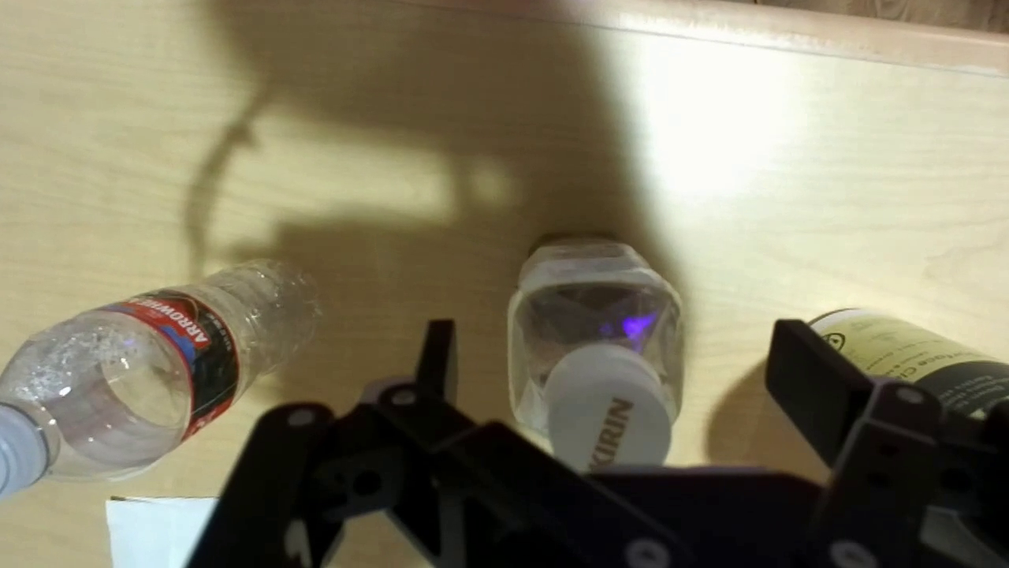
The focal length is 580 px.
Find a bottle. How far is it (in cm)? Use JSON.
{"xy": [117, 381], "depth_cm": 21.3}
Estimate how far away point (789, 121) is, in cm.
33.7
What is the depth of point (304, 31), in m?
0.352
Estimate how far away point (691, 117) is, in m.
0.342
